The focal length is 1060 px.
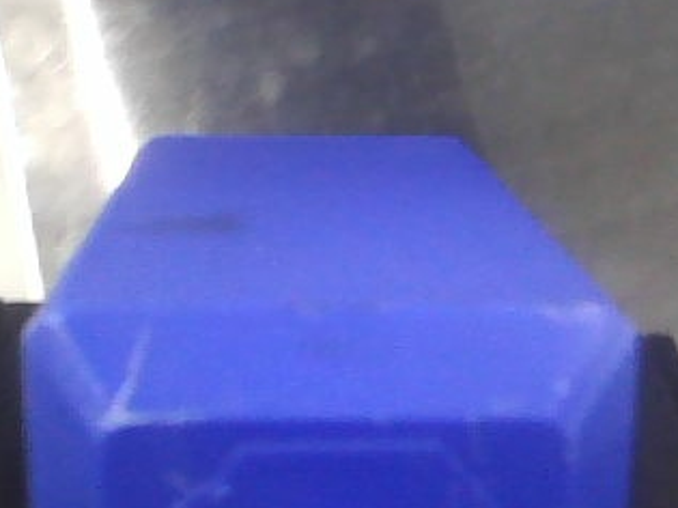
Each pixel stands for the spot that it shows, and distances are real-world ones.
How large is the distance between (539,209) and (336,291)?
0.225 m

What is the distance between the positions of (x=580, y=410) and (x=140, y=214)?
0.163 ft

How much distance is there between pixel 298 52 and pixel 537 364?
0.825 feet

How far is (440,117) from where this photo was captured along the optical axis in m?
0.314

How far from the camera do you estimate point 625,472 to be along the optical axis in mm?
83

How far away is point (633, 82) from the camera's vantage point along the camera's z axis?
12.29 inches

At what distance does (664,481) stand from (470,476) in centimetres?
2.3

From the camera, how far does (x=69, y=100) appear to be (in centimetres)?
32.1

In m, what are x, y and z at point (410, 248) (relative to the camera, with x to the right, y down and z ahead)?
(0.007, -0.001, 0.100)

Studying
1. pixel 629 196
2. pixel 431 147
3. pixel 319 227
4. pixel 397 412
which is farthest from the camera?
pixel 629 196

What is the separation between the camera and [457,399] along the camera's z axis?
0.078 metres

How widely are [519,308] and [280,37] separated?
249 millimetres

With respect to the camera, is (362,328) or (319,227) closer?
(362,328)

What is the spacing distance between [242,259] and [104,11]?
0.833 feet

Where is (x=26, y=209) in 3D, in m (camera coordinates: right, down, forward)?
(-0.090, -0.013, 0.306)

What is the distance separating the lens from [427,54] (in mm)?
318

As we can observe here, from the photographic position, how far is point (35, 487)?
8.2 centimetres

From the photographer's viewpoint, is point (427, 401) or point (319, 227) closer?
point (427, 401)

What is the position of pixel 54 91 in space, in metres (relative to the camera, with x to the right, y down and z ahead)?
(-0.087, -0.050, 0.322)

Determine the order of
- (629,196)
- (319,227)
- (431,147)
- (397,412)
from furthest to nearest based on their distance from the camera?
(629,196)
(431,147)
(319,227)
(397,412)

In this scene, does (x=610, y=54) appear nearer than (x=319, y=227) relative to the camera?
No

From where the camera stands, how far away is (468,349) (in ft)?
0.269

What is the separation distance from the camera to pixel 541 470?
78 mm
